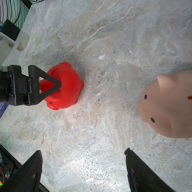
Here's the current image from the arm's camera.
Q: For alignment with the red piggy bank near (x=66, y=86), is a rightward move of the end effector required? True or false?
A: false
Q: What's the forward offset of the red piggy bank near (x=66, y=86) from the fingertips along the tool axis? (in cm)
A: about 19.0 centimetres
